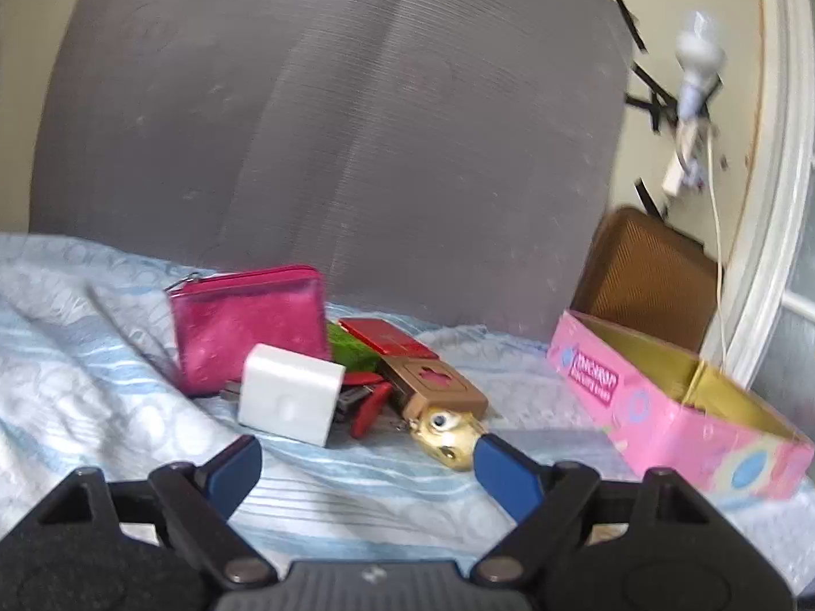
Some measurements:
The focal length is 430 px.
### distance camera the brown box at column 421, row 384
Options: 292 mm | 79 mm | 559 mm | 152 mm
292 mm

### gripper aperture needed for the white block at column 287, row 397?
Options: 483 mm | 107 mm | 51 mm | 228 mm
51 mm

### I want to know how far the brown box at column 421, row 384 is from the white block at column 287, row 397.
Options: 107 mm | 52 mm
107 mm

